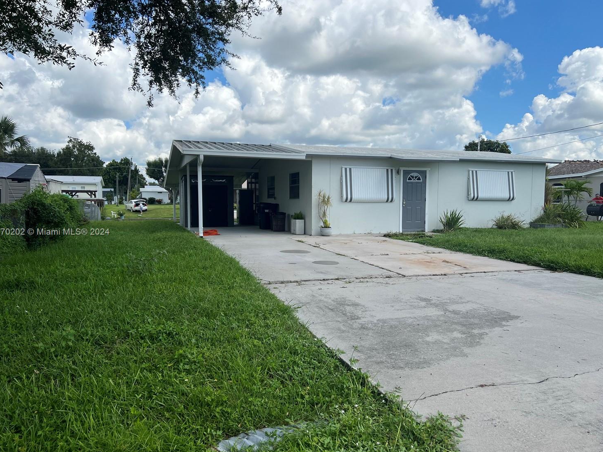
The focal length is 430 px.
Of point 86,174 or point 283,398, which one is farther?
point 86,174

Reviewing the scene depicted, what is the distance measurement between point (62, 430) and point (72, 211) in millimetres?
12546

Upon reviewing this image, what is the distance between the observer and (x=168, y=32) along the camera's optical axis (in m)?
7.09

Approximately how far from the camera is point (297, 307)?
208 inches

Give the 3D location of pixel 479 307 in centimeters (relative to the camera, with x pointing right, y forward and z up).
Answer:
(226, 546, -103)

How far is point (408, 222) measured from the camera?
1651cm

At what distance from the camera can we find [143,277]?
6.13m

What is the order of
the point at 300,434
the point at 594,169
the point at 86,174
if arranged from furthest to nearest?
the point at 86,174 > the point at 594,169 > the point at 300,434

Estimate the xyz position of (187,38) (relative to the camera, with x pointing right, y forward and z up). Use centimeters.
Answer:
(-183, 703, 300)

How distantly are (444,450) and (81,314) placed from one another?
12.0 ft

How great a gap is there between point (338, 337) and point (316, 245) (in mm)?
8153

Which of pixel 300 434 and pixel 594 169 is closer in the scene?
pixel 300 434

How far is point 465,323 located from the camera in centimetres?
477

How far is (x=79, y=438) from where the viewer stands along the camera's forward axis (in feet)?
7.75

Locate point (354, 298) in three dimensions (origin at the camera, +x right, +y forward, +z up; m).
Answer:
(0.72, 5.94, -1.00)

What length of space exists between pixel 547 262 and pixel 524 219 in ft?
35.0

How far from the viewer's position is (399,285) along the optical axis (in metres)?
6.78

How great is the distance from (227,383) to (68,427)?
3.19 ft

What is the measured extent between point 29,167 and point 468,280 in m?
28.3

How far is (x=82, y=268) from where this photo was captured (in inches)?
273

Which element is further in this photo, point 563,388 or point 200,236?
point 200,236

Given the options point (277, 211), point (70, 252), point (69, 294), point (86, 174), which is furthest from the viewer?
point (86, 174)

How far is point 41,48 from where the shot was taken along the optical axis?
6755mm
